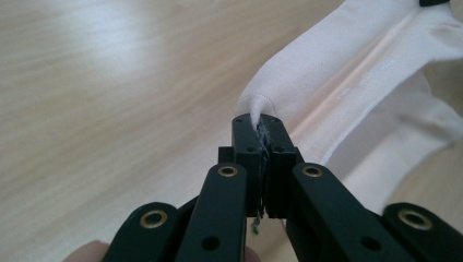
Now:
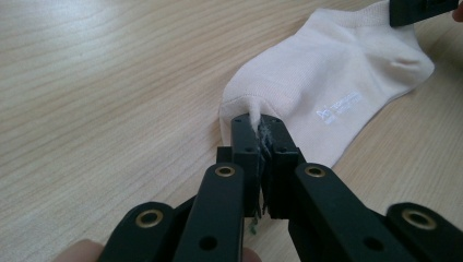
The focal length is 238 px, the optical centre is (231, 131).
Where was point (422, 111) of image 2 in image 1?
out of view
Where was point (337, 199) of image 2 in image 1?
on the gripper
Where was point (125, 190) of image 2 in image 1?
hidden
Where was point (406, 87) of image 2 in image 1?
[446, 142]
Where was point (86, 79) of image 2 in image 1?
[169, 149]
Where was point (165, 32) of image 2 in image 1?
[225, 101]
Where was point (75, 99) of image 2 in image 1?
[163, 167]
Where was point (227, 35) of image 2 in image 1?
hidden
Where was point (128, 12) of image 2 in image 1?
[194, 86]
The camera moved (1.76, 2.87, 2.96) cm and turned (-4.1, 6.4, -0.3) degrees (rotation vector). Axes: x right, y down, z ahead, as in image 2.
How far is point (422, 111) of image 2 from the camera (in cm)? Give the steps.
In image 1: out of view, so can't triangulate
Depth by eye: about 18.1 cm
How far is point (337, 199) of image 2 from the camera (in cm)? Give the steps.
In image 1: it moves with the camera, so can't triangulate
Depth by eye: about 5.8 cm
